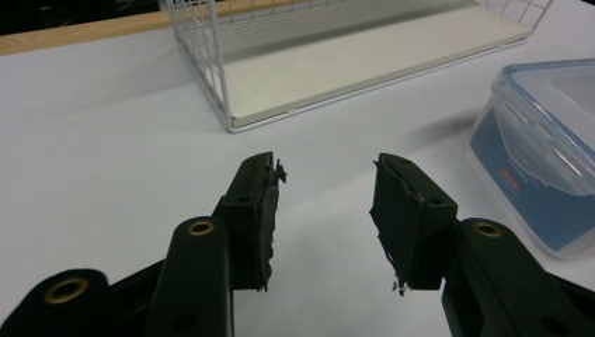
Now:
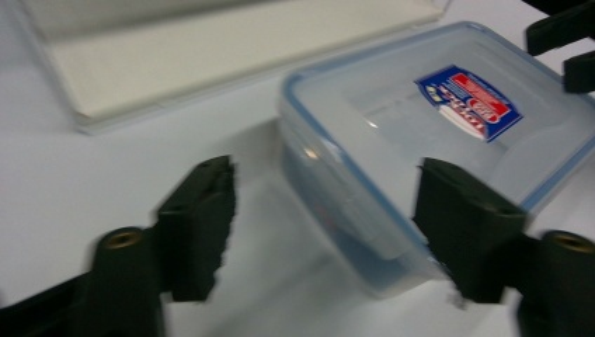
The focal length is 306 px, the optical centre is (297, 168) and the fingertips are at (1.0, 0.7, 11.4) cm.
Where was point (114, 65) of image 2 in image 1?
[256, 81]
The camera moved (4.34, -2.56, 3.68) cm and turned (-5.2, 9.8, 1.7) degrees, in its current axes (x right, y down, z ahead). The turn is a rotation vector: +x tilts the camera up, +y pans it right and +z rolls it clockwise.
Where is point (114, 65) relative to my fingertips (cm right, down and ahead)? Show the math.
Match in image 1: (256, 81)
Lens distortion: small
Corrected for the turn = (256, 81) rotated by (5.2, -9.8, -1.7) degrees = (195, 48)
Disparity in x = 195 - 114 = 81 px
Pixels from centre = 195 - 297 = -102 px
Depth = (focal length * move right - pixels from centre * move ahead) / disparity = (306 * 4.34 - (-102) * 3.68) / 81 = (1328.04 - (-375.36)) / 81 = 1703.4 / 81 = 21.0 cm
Right of the camera ≈ -12.7 cm
Down from the camera ≈ -7.2 cm
From the fingertips = (right, down, depth) - fingertips = (-12.7, -7.2, 21.0) - (1.0, 0.7, 11.4) = (-13.7, -7.9, 9.6) cm
If I closed now, would that point be between the fingertips? no
